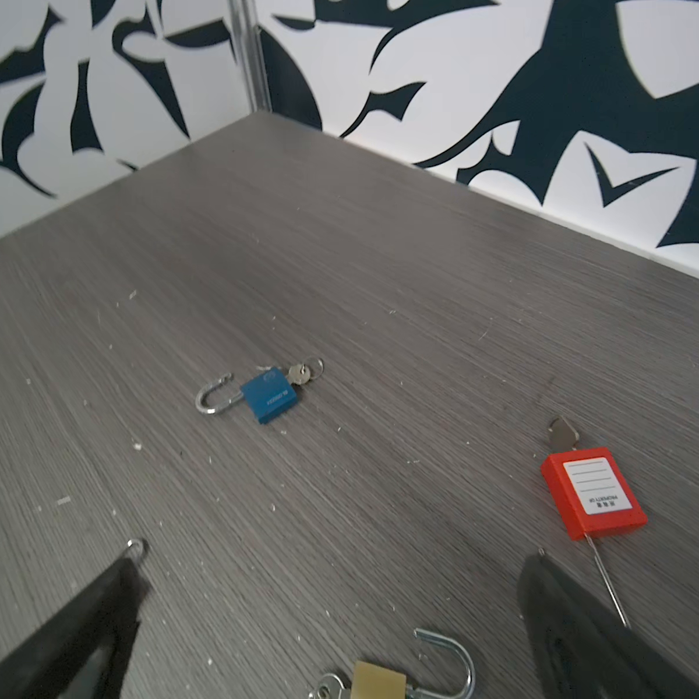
Looking from the camera, should the label 'the blue padlock @ column 269, row 396 is on the left of the red padlock @ column 592, row 493' be rejected? no
After a horizontal flip of the image, would the blue padlock @ column 269, row 396 sit on the right side of the red padlock @ column 592, row 493? yes
